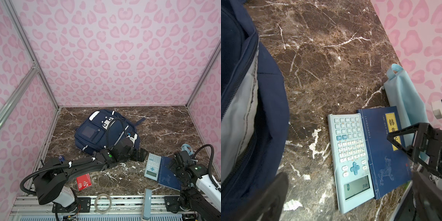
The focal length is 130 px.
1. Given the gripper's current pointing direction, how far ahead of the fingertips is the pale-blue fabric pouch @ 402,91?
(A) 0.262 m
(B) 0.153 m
(A) 0.262 m
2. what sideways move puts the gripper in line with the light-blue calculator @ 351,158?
right: 0.008 m
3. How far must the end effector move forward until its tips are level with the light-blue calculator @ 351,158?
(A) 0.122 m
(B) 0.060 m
(A) 0.122 m
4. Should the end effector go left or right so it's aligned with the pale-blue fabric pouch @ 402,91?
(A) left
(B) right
(B) right
